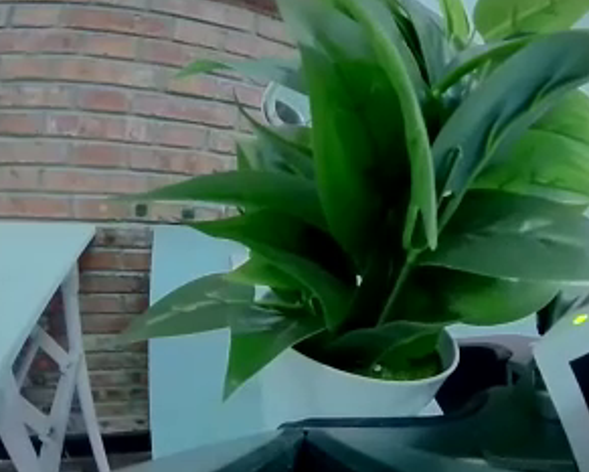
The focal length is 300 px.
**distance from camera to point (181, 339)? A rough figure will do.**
Depth: 26 cm.

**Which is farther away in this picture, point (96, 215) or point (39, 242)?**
My answer is point (96, 215).

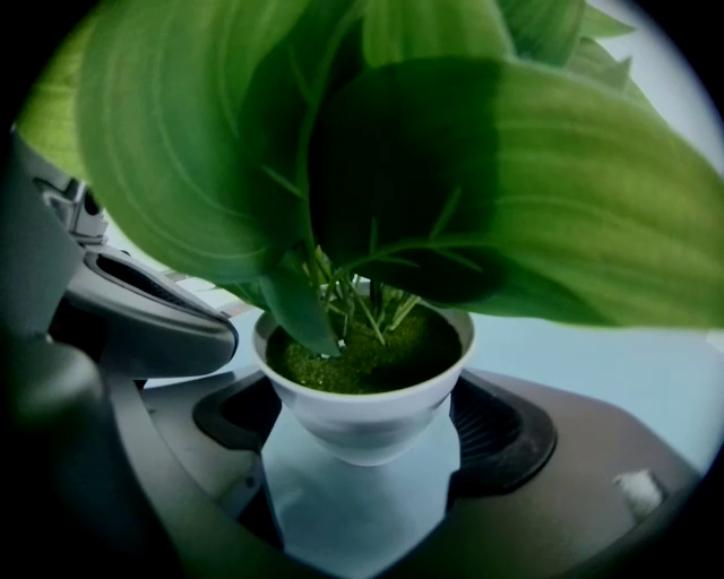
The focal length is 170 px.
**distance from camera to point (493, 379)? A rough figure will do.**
Depth: 7 cm.

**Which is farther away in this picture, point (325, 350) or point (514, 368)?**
My answer is point (514, 368).

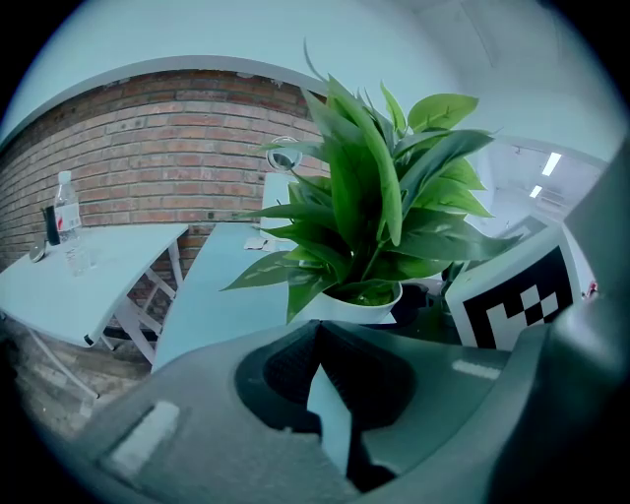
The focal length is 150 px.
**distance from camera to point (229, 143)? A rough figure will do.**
Depth: 47 cm.

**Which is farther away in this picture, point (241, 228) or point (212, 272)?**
My answer is point (241, 228).

